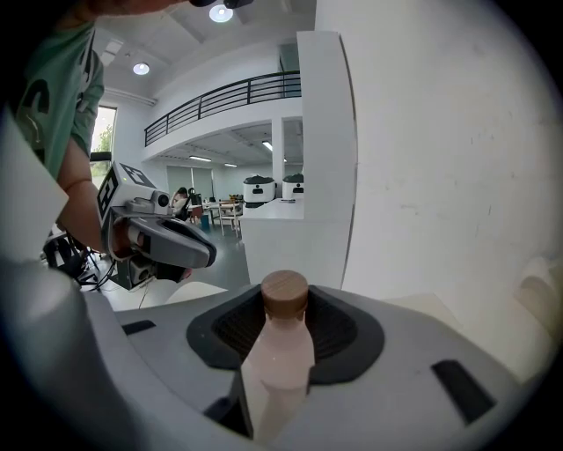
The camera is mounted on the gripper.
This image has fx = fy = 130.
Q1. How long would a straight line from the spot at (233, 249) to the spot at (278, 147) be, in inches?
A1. Estimated: 86.3 in.

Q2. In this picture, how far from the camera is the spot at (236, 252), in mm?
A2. Depth: 1941 mm.

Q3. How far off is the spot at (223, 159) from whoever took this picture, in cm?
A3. It's roughly 507.2 cm from the lens.

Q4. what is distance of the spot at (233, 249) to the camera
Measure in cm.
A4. I'd say 202.8 cm.

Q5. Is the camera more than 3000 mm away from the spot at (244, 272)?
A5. No

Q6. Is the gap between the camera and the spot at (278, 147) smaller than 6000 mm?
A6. Yes

